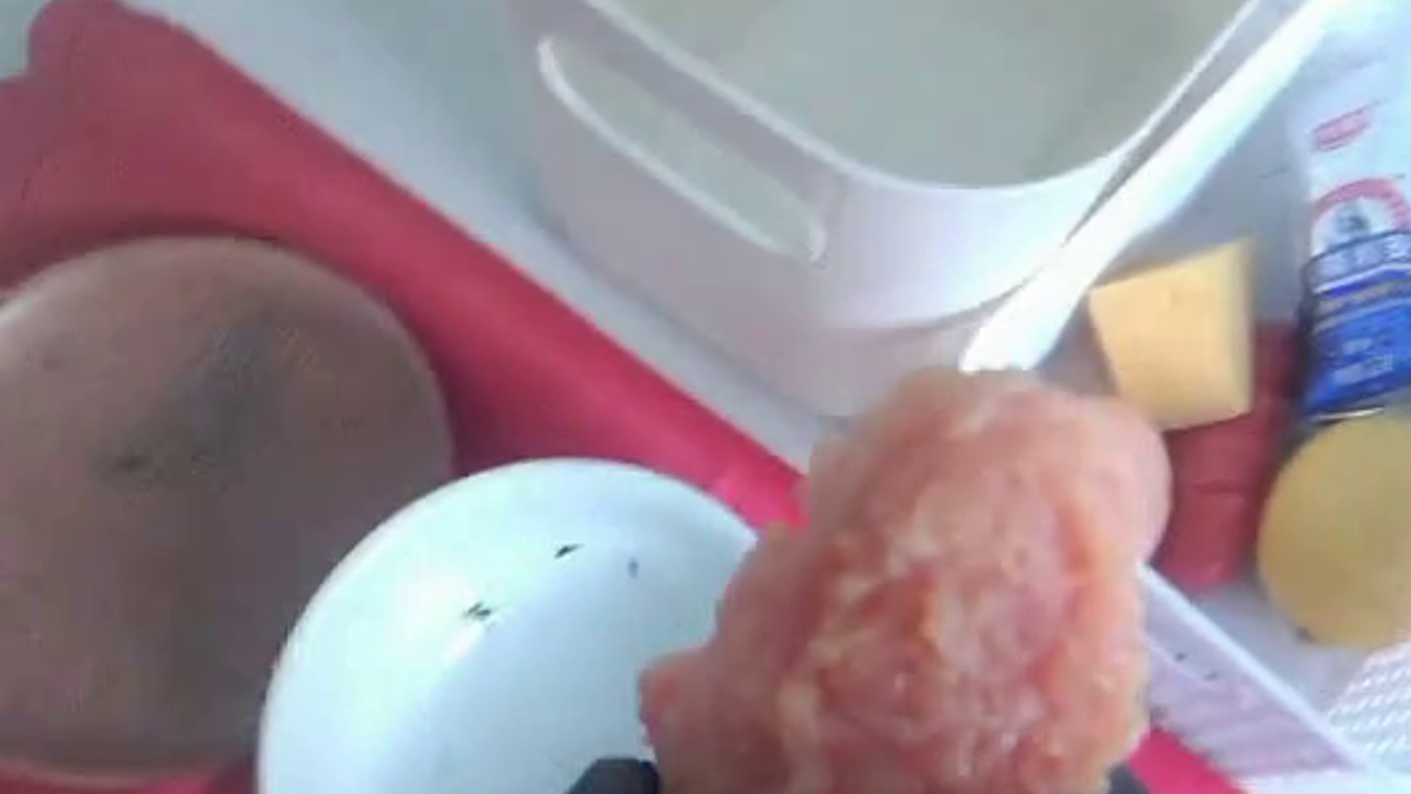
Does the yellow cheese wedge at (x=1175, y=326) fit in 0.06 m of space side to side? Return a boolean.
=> true
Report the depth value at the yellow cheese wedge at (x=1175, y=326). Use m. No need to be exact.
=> 0.36
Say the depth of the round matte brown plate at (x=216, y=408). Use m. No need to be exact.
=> 0.37
